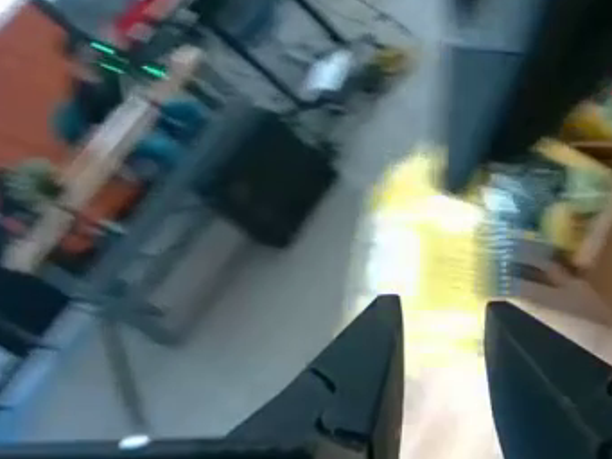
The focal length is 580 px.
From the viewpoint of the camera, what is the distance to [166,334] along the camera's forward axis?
3.09m

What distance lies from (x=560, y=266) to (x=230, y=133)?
8.202 ft

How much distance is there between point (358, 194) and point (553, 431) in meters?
2.50

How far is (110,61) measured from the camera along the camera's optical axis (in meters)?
3.09

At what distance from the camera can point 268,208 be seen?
2.64 metres

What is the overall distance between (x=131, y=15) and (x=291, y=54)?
3.199ft

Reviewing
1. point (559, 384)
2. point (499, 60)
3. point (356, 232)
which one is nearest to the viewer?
point (559, 384)

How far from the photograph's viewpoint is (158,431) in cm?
265.9

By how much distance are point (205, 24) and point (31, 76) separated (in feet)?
3.09

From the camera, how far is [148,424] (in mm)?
2774

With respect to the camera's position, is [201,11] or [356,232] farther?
[201,11]

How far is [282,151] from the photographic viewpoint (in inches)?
103.70

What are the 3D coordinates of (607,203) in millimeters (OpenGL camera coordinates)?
(154, 13, -277)

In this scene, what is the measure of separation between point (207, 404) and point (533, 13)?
250.2cm

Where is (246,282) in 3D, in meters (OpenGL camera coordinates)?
(-0.273, -0.255, -2.891)

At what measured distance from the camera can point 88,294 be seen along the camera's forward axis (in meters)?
2.95

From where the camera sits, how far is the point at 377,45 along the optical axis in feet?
10.59

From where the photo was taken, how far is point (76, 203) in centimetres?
301.3

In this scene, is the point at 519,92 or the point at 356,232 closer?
the point at 519,92

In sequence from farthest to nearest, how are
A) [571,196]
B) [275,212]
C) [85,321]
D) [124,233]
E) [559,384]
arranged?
[85,321] → [124,233] → [275,212] → [571,196] → [559,384]

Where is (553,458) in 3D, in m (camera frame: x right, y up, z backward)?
(0.031, -0.029, -0.070)

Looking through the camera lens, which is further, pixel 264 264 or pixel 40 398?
pixel 40 398

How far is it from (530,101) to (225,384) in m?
2.44
